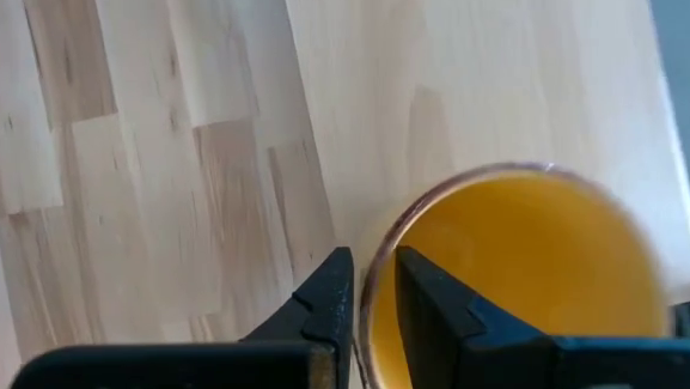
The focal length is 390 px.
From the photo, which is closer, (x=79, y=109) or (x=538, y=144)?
(x=538, y=144)

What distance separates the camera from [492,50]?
213 millimetres

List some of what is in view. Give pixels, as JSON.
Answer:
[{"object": "yellow-orange mug", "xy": [511, 281]}]

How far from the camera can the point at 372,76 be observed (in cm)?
20.9

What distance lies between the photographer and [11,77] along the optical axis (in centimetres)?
24.0

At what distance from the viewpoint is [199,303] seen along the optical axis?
0.24m

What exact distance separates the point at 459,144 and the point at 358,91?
2.43 inches

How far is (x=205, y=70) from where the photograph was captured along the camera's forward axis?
0.25 meters

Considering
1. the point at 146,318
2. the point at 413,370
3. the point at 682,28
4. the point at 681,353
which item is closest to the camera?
the point at 681,353

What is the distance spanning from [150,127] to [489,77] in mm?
207

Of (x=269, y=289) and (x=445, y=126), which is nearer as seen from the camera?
(x=445, y=126)

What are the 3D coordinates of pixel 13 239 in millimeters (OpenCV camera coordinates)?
(-208, 28, 237)

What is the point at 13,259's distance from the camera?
0.24 metres

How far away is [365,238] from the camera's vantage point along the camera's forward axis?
8.09 inches

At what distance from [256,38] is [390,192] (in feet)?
0.45

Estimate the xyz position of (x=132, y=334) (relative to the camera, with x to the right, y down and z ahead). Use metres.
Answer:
(-0.134, 0.088, 0.240)

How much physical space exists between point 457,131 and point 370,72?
0.186 feet

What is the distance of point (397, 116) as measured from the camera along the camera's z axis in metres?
0.21
